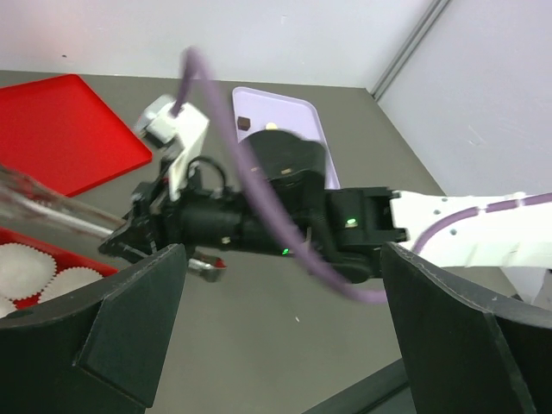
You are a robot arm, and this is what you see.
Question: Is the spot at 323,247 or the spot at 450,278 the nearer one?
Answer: spot at 450,278

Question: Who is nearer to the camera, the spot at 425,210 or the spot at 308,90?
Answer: spot at 425,210

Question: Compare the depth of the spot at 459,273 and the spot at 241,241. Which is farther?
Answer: spot at 459,273

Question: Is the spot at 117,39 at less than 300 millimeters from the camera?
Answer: No.

